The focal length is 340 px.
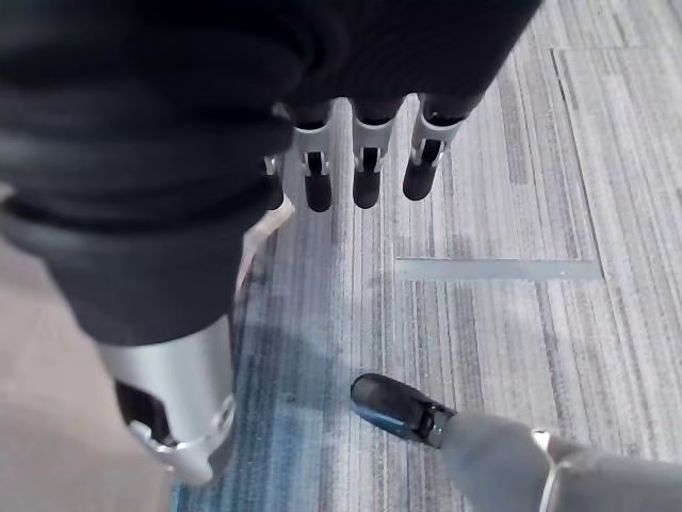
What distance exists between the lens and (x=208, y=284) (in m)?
0.066

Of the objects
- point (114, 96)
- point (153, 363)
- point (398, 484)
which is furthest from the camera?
point (398, 484)

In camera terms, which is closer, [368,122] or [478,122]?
[368,122]

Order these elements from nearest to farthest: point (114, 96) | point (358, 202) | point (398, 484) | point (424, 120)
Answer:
point (114, 96) → point (424, 120) → point (358, 202) → point (398, 484)

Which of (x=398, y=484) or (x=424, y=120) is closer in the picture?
(x=424, y=120)

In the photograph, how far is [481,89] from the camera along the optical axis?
82mm

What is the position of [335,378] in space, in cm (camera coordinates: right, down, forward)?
(1.5, 15.7, 49.8)

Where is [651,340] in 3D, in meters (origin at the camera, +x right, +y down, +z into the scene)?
(0.464, 0.097, 0.475)

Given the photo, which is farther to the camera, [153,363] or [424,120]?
[424,120]

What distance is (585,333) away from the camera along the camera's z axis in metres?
0.488

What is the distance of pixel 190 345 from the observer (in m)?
0.071

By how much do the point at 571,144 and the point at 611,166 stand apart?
0.233ft

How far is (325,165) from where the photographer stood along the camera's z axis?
162 mm

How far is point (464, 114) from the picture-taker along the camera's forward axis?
11.8 cm

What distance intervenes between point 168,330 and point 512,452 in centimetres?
26.3

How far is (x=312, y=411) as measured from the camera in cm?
48.6

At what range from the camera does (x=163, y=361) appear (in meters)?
0.071

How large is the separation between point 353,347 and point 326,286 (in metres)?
0.105

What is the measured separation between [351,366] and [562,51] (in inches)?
27.82

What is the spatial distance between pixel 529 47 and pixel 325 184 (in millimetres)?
729

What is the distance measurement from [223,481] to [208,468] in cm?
45.2

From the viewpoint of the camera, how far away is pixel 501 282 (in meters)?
0.522

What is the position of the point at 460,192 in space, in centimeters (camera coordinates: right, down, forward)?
(23.2, -13.6, 57.5)
